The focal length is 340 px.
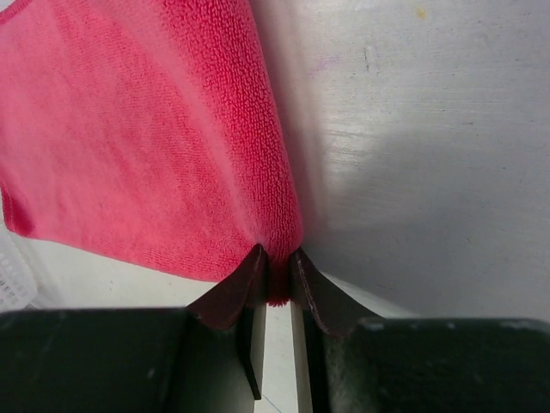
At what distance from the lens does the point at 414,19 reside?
0.085 meters

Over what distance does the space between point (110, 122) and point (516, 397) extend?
0.181m

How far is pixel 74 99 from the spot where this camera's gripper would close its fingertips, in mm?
134

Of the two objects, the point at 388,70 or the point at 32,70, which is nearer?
the point at 388,70

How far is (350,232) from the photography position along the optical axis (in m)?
0.128

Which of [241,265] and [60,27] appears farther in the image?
[60,27]

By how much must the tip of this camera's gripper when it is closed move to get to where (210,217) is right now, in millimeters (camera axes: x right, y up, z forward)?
(-31, 16, 3)

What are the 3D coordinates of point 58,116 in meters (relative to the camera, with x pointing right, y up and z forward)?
(-0.128, 0.055, 0.192)

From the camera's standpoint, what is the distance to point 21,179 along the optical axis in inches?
10.37

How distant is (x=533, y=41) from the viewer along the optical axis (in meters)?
0.075

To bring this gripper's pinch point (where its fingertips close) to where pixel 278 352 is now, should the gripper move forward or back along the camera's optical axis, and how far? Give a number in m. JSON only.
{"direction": "forward", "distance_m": 0.048}

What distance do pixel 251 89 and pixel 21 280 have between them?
507 millimetres

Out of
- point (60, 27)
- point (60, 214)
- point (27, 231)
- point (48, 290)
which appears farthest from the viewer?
point (48, 290)

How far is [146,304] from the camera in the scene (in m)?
0.276

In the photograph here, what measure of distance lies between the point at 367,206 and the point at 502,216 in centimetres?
4.0

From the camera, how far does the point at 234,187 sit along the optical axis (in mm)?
133

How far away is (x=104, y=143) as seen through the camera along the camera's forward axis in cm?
17.6

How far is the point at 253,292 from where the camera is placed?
98 millimetres

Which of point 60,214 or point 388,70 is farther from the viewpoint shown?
point 60,214

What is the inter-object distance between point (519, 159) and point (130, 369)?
0.321 feet

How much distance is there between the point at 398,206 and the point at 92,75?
14.9 centimetres

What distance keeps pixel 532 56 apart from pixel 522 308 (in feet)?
0.242

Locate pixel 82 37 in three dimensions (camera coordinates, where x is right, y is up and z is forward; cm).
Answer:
(-8.9, 7.8, 14.9)

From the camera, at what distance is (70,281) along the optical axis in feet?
1.234

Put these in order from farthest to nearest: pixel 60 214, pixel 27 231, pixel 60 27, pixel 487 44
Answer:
pixel 27 231 → pixel 60 214 → pixel 60 27 → pixel 487 44

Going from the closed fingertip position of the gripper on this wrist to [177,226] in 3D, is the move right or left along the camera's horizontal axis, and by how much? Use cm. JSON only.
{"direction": "left", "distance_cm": 5.1}

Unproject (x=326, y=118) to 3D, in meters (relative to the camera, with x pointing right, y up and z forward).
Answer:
(0.015, 0.031, 0.111)
